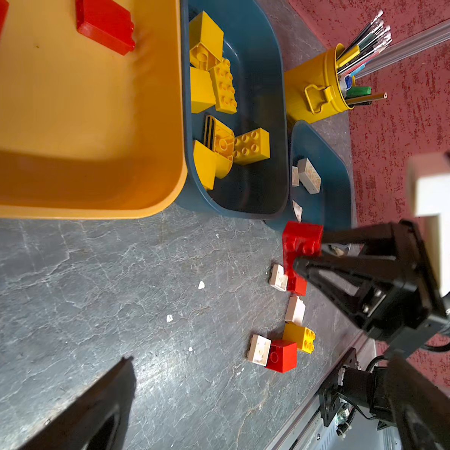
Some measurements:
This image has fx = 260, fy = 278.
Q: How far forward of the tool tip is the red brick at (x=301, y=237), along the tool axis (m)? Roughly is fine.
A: 0.13 metres
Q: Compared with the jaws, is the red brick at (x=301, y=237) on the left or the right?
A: right
